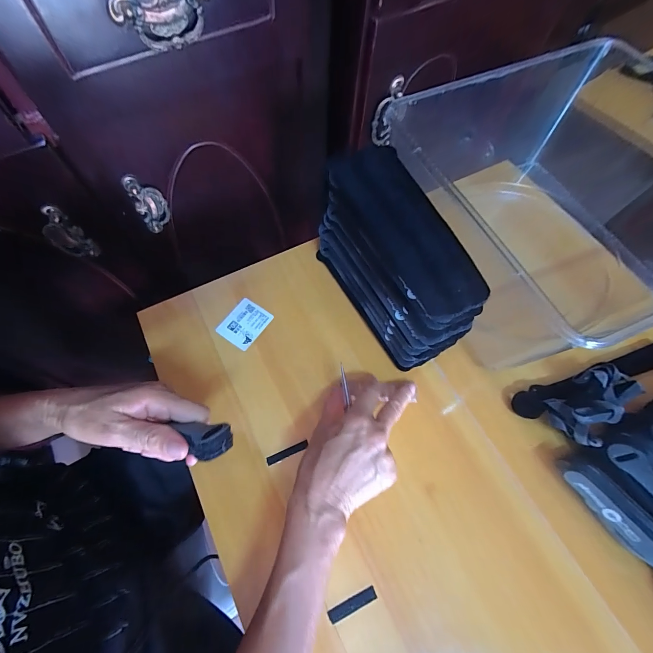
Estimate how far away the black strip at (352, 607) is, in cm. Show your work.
Opposite edges: (328, 619), (375, 590)
Physical span ~ 5.0 cm
Span in pixels = sqrt((375 - 328)**2 + (619 - 590)**2) = 55 px
Focal length ~ 320 px
Depth = focal length * physical span / span in pixels = 320 * 5.0 / 55 = 29.1 cm
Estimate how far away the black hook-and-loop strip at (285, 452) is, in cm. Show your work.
Opposite edges: (266, 462), (308, 443)
Physical span ~ 4.9 cm
Span in pixels = sqrt((308 - 266)**2 + (462 - 443)**2) = 46 px
Depth = focal length * physical span / span in pixels = 320 * 4.9 / 46 = 34.1 cm
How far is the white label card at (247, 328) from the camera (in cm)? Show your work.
Opposite edges: (260, 306), (228, 341)
Physical span ~ 6.0 cm
Span in pixels = sqrt((260 - 228)**2 + (341 - 306)**2) = 47 px
Depth = focal length * physical span / span in pixels = 320 * 6.0 / 47 = 40.9 cm
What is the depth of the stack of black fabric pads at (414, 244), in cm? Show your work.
Opposite edges: (329, 164), (455, 343)
Physical span ~ 24.5 cm
Span in pixels = sqrt((455 - 329)**2 + (343 - 164)**2) = 219 px
Depth = focal length * physical span / span in pixels = 320 * 24.5 / 219 = 35.8 cm
